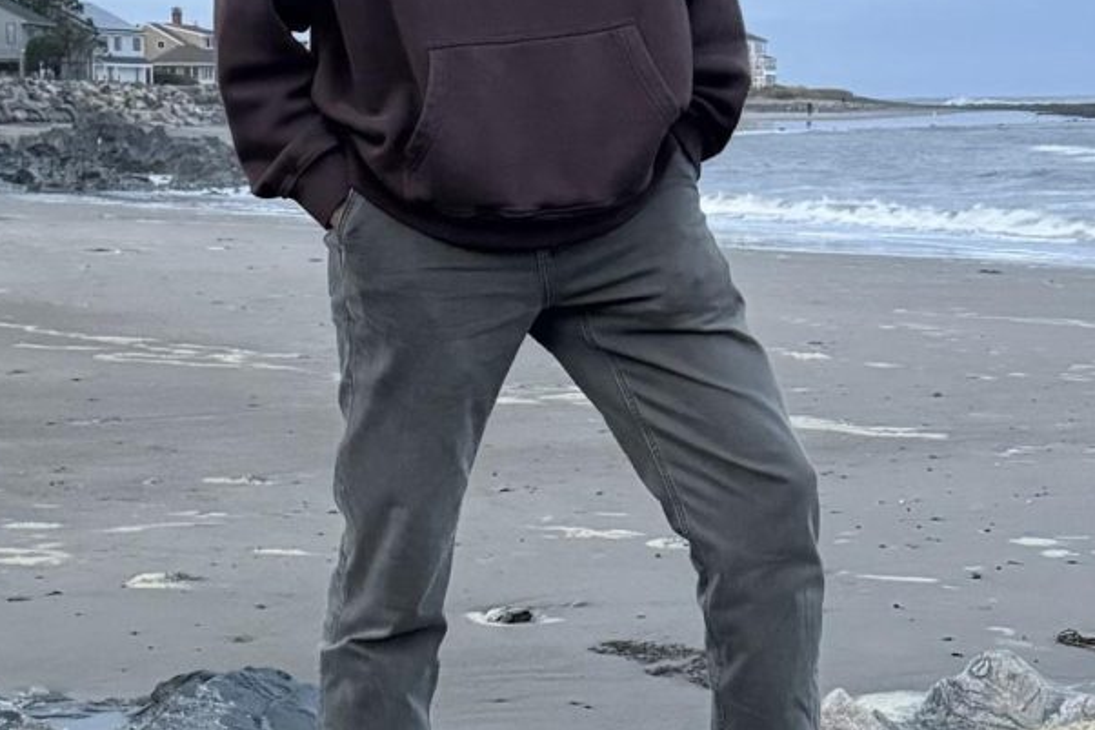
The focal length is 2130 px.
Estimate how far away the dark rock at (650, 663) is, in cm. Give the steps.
Edges: (591, 649), (708, 676)
Actual size ≈ 31.9 cm
Apparent size = √((708 − 591)² + (676 − 649)²) = 120 px
Distance = focal length × actual size ÷ apparent size = 2130 × 31.9 ÷ 120 = 566.2 cm
